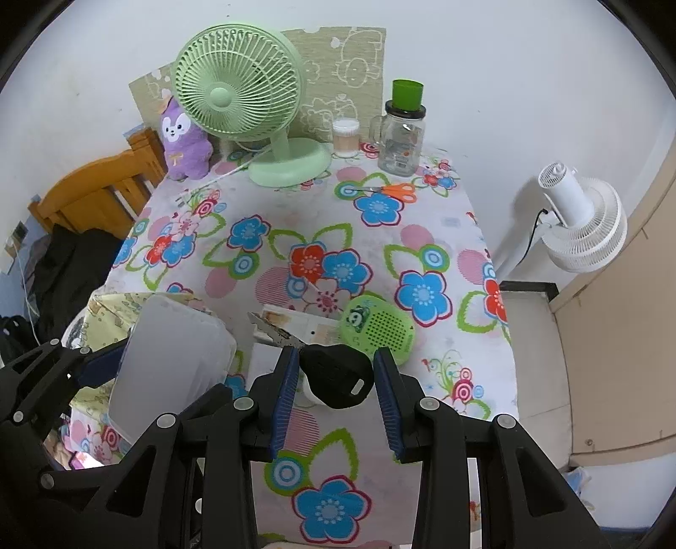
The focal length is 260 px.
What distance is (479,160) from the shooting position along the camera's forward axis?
54.7cm

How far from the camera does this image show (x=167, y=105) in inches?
14.98

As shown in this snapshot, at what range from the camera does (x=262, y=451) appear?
64 mm

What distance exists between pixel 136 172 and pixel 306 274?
0.635 m

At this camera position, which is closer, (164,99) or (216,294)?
(216,294)

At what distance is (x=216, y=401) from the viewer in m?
0.103

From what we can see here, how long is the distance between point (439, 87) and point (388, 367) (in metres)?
0.585

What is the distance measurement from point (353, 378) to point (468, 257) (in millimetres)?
327

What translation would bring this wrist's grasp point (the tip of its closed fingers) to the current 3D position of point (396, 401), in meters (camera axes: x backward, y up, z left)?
(0.047, -0.002, -0.020)

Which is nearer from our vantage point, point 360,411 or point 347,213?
point 360,411

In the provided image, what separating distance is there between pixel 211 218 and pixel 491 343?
500mm

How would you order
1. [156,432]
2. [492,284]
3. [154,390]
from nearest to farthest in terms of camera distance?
1. [156,432]
2. [154,390]
3. [492,284]

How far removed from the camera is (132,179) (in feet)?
1.799

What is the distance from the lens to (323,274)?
14.17 inches

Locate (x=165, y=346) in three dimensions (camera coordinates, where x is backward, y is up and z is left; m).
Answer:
(-0.109, -0.029, 0.086)

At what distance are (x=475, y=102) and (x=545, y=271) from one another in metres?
0.956

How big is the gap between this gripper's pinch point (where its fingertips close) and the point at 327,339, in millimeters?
166

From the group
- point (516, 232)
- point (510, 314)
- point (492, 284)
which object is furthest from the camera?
point (510, 314)

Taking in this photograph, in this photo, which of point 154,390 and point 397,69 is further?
point 397,69

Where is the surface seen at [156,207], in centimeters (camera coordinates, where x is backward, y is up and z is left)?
(-47.2, 18.8, 41.1)

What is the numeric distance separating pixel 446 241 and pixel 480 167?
37.6cm

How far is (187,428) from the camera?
0.217 ft

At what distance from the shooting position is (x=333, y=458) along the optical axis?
242 mm

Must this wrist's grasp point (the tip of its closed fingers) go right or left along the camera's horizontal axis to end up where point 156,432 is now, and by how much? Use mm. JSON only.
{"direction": "left", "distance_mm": 56}

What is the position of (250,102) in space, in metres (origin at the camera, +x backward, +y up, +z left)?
(-0.273, 0.254, 0.116)

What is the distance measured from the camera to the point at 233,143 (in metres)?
0.544

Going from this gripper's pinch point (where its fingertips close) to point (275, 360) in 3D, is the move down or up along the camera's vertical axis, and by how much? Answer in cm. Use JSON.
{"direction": "down", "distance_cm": 4.0}
